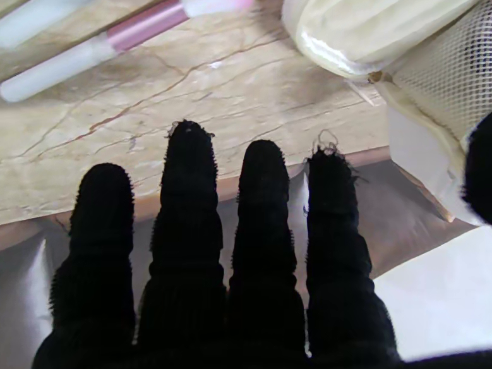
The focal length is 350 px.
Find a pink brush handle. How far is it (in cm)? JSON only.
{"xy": [162, 16], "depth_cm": 16.0}
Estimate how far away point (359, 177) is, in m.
0.667
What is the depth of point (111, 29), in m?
0.164
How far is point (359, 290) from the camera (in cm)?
9.9
